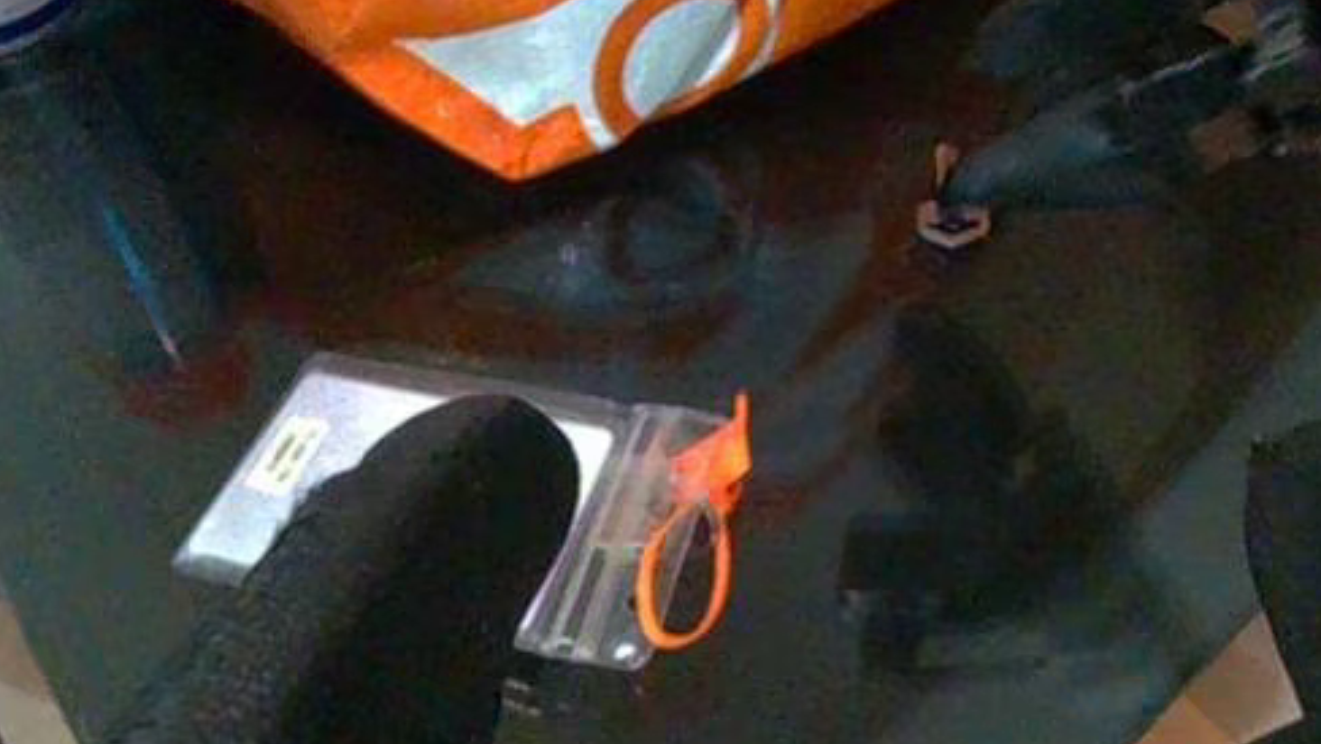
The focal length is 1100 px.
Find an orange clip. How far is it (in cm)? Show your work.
Position in the image: (707, 474)
Edge pixels: (672, 649), (709, 436)
Apparent span = sqrt((709 - 672)^2 + (649 - 436)^2) = 216 px
Real span: about 4.7 cm
Depth = focal length * real span / apparent span = 1100 * 4.7 / 216 = 23.9 cm
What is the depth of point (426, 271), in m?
0.270
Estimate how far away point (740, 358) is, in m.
0.266
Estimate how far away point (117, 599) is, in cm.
21.5
